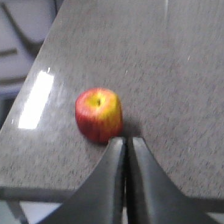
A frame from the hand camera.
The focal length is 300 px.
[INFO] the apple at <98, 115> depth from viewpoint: 40.6 centimeters
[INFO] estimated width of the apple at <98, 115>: 6.5 centimeters
